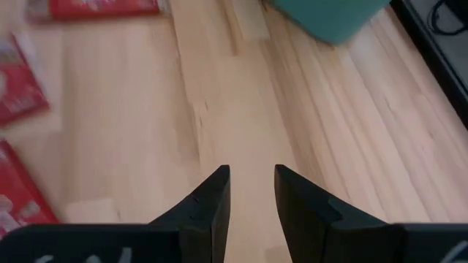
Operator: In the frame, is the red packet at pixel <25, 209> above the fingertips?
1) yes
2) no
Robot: 2)
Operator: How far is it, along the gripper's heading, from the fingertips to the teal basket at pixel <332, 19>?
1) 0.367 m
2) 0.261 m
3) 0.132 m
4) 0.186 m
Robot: 2)
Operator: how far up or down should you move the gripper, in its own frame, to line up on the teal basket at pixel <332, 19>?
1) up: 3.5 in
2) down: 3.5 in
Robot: 1)
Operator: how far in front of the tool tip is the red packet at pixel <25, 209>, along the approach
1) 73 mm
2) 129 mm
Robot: 1)
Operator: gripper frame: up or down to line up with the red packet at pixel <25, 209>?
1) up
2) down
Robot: 2)
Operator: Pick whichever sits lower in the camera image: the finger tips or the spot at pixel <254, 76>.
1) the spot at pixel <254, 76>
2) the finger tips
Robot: 2)
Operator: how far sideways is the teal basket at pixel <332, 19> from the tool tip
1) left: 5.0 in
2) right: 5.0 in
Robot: 2)
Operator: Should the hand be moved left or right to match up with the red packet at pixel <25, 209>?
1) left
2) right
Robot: 1)
